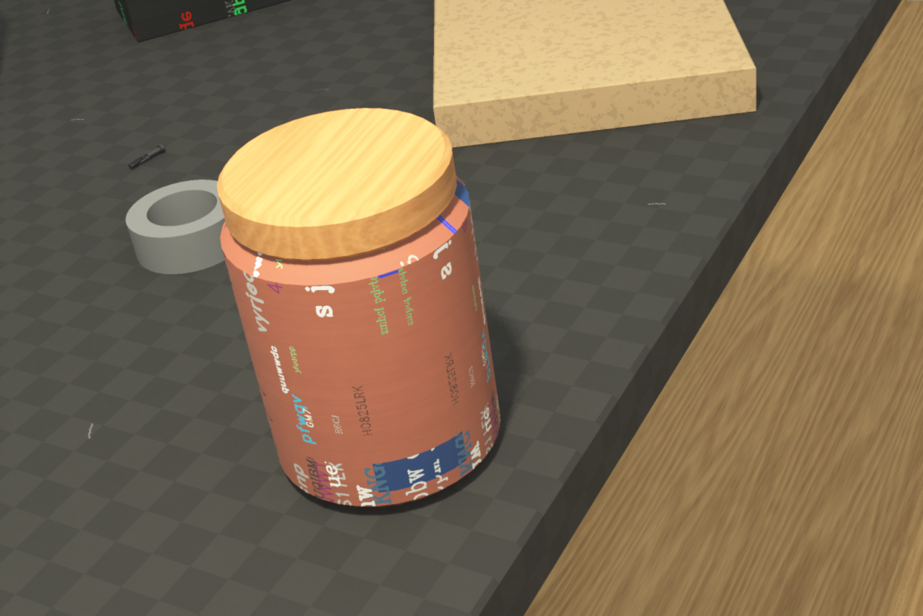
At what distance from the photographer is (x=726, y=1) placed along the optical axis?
754 millimetres

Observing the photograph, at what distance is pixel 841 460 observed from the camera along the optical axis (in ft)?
5.895

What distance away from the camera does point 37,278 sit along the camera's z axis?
59.3cm

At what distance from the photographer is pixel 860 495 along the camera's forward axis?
5.698 feet

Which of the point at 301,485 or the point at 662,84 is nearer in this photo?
the point at 301,485

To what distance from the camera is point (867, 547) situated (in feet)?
5.449

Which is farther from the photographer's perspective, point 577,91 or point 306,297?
point 577,91

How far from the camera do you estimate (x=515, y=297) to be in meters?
0.532

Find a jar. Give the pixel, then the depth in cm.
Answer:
(362, 304), 38.6 cm

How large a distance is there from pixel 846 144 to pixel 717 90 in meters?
1.990

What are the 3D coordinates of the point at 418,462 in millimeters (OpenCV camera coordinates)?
(-14, 50, 423)

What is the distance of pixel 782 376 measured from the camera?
196.3 centimetres

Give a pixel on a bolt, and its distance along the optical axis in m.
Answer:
[147,156], 0.676 m

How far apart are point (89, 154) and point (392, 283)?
0.362 meters

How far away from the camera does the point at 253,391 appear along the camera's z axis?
502 millimetres

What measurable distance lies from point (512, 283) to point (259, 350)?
15.4 centimetres

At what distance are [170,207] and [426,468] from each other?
0.239 metres

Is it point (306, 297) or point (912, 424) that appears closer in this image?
point (306, 297)

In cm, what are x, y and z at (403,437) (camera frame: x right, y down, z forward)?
(-1.8, 4.1, 41.6)
